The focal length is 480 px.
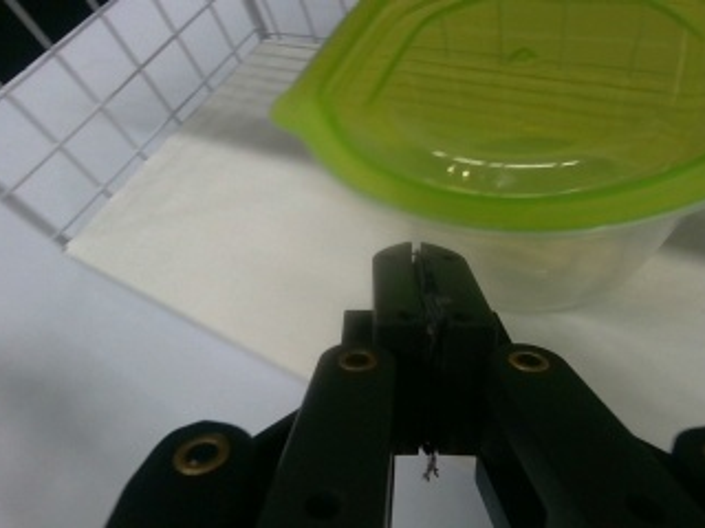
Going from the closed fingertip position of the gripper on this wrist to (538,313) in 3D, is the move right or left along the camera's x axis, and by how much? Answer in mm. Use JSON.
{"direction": "right", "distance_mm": 40}

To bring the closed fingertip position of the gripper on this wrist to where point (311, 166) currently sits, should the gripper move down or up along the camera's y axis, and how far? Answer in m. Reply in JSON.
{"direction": "up", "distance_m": 0.046}

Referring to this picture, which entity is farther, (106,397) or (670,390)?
(106,397)

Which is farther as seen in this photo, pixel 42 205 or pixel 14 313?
pixel 42 205

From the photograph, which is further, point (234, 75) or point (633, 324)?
point (234, 75)

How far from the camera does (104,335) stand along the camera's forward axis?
19.3 cm

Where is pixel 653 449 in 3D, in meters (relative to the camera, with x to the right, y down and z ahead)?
(0.039, 0.024, 0.061)

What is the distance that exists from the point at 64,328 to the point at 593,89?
23.0cm

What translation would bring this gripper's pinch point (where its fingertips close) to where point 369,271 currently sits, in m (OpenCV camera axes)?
(-0.007, -0.004, 0.048)

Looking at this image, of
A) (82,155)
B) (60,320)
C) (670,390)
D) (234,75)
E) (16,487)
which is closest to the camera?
(670,390)

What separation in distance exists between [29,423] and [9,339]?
46 millimetres

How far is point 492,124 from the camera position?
180 millimetres

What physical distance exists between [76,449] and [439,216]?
15.8cm

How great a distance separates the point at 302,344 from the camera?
0.152 m

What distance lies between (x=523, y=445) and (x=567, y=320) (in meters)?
0.083

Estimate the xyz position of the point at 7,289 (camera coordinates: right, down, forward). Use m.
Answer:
(-0.159, 0.012, 0.225)

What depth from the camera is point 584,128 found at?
0.167m

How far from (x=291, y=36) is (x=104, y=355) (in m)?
0.184

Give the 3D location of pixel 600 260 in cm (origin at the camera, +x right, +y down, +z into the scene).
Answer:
(7.1, -0.1, 13.4)

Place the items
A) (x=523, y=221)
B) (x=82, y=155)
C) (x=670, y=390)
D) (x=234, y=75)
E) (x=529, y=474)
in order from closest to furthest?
1. (x=529, y=474)
2. (x=523, y=221)
3. (x=670, y=390)
4. (x=234, y=75)
5. (x=82, y=155)

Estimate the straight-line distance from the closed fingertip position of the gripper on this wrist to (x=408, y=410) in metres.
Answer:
0.036

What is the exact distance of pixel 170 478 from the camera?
0.055m

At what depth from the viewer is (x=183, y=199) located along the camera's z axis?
20.6 centimetres

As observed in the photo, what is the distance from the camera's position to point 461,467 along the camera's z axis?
13.0cm

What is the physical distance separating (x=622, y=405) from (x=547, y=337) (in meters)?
0.025

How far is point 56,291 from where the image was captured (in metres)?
0.215

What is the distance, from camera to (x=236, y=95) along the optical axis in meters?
0.239
